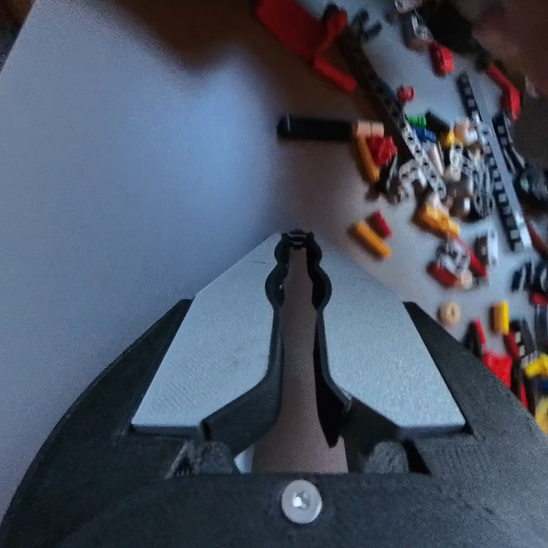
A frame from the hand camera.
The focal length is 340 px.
[INFO] point (443, 404)/point (389, 33) farther from lens: point (389, 33)
[INFO] point (272, 136) behind point (541, 142) (depth): 2.0 inches
[INFO] estimated depth of point (340, 407): 2.7 inches
[INFO] depth at point (521, 194): 8.2 inches
[INFO] estimated depth of point (203, 63): 6.2 inches
[INFO] point (389, 33) to point (340, 407) straight line: 8.7 inches
[INFO] estimated 3D distance, point (272, 136) to point (443, 404): 5.5 inches
